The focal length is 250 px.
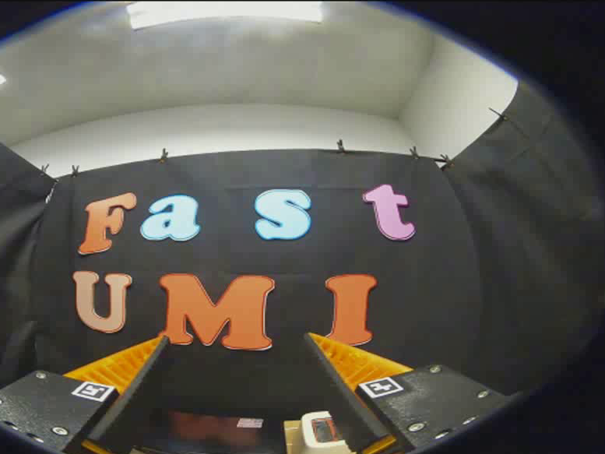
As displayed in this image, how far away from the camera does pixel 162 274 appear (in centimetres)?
71.2

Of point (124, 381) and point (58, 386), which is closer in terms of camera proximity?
point (58, 386)

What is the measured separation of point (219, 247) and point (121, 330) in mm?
470

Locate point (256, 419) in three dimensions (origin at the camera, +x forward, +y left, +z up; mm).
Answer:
(528, 87, -633)

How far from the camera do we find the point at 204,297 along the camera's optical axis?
691mm

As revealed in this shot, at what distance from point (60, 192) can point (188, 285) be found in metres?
0.893

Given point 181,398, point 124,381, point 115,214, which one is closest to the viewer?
point 124,381

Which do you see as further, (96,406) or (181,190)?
(181,190)

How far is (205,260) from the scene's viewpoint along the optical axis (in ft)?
2.470

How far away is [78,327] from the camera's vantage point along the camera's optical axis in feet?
1.933

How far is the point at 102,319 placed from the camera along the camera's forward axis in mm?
611

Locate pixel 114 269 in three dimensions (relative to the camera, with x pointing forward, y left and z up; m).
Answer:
(0.695, 0.643, -0.159)

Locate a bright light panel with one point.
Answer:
(224,12)

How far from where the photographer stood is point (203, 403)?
0.542 m

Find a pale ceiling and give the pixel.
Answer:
(230, 68)

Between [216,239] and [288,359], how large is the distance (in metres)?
0.488

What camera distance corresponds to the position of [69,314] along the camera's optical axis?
1.966ft

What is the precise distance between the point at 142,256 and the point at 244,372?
551mm

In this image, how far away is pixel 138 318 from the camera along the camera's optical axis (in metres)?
0.632

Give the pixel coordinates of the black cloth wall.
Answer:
(230, 170)
